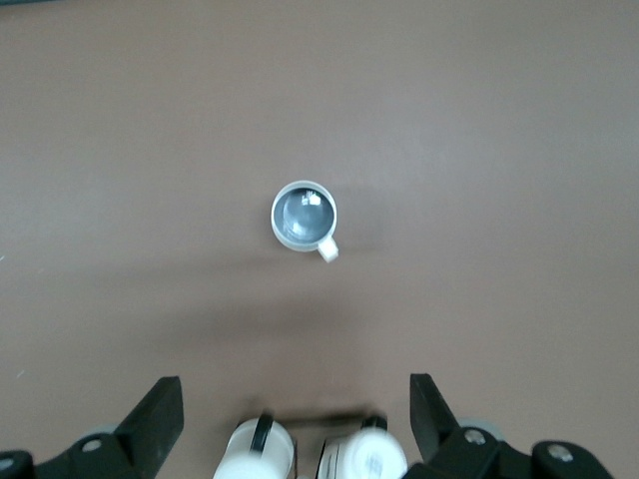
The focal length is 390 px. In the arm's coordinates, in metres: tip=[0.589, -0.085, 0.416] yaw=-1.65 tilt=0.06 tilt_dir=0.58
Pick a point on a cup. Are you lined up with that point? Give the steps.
Cup: at (305, 210)
Where the gripper would land: (322, 261)
Gap right in the picture ≈ -0.023 m
Gap up in the picture ≈ 0.076 m
Picture right, in the arm's axes = (cos(yaw), sin(yaw)) = (cos(-1.65), sin(-1.65)) = (-0.079, -0.997)
Picture up, in the arm's axes = (-sin(yaw), cos(yaw)) = (0.997, -0.079)
Move = gap right × picture right + gap up × picture up = -0.023 × (-0.079, -0.997) + 0.076 × (0.997, -0.079) = (0.078, 0.017) m
Goal = tip + move = (0.589, -0.085) + (0.078, 0.017) = (0.667, -0.068) m
Distance to move = √(0.078² + 0.017²) = 0.080 m
Lined up (within 0.02 m)? 0.080 ≥ 0.02, so no
